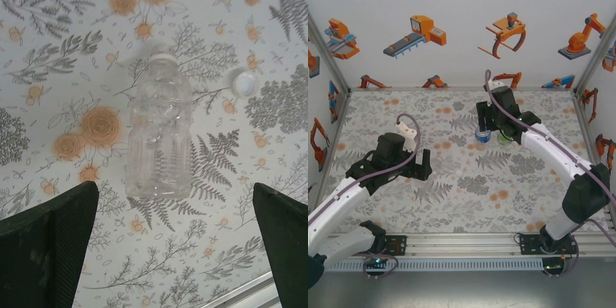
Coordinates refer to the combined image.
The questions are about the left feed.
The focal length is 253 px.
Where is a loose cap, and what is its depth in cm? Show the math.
Pixel: (245, 83)
Edges: (234, 94), (257, 75)
Apparent size = sqrt((257 - 234)^2 + (94 - 75)^2) = 30 px
True size ≈ 3.4 cm
Distance = focal length * true size / apparent size = 253 * 3.4 / 30 = 28.7 cm
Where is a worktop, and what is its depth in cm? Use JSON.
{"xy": [303, 129], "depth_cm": 32.6}
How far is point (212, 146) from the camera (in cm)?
30.7
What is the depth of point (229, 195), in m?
0.315
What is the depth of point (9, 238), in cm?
7.3
